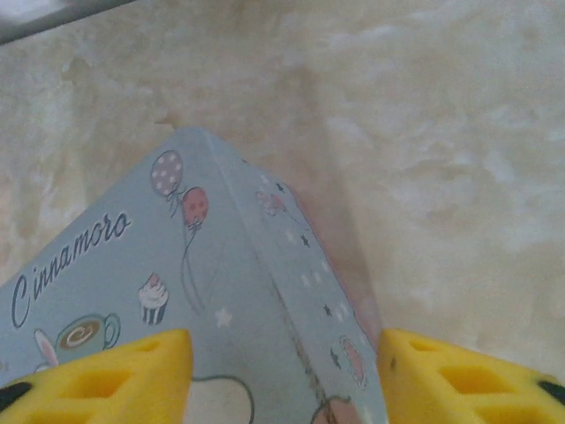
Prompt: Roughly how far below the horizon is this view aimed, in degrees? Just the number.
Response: 59

